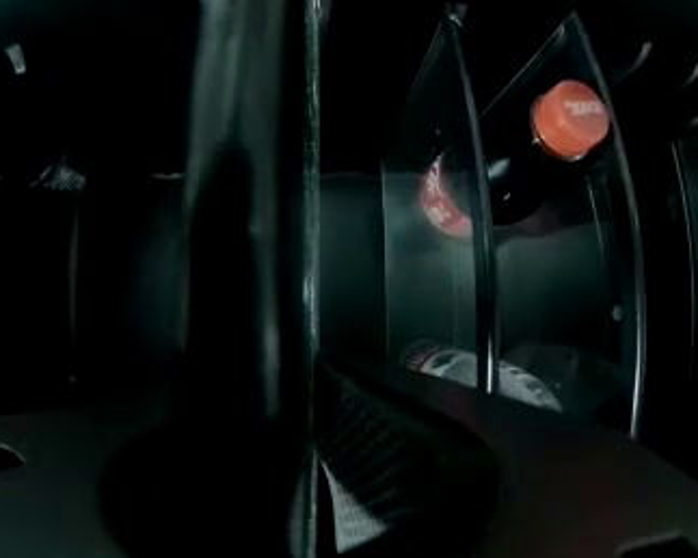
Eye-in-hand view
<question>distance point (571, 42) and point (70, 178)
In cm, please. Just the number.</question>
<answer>46.0</answer>
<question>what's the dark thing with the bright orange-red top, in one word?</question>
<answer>bottle</answer>
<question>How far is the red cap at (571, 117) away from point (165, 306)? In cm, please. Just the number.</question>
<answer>42.1</answer>
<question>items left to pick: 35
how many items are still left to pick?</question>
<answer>there are 35 items left to pick.</answer>
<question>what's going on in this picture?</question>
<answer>it's a dim view of a dark space with clear upright panels, a dark bottle with an orange-red cap leaning on the right, and a black textured gripper finger near the bottom.</answer>
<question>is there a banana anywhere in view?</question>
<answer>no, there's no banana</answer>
